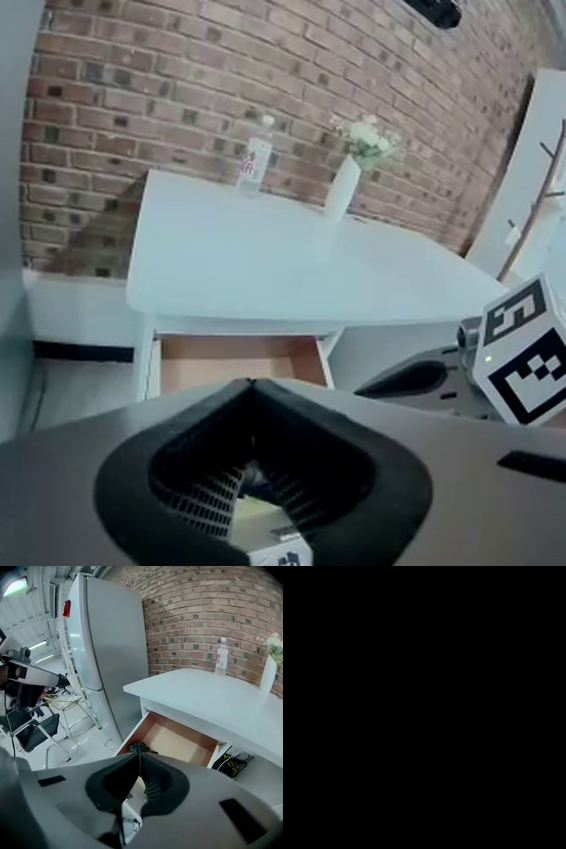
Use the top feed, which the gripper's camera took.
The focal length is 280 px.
| front-most of the drawer at <229, 361>, pixel <263, 61> | the drawer at <229, 361> |
| pixel <407, 184> camera range | 110.6cm |
| farther target (pixel <482, 202>, pixel <237, 83>) | pixel <482, 202> |
| depth order pixel <273, 51> vs pixel <89, 366> - farther | pixel <89, 366> |
| distance from camera to pixel <389, 209> | 114.1cm |
